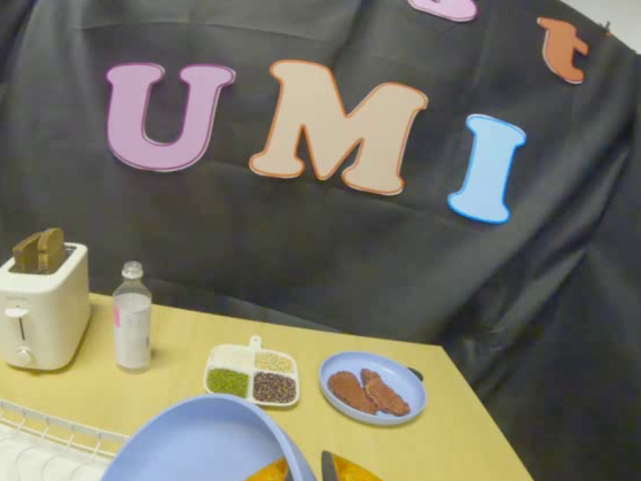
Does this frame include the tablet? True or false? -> false
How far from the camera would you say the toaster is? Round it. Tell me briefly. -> Maybe 0.43 m.
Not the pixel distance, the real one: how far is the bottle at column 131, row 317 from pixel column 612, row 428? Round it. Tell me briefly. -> Around 1.05 m, point to point.
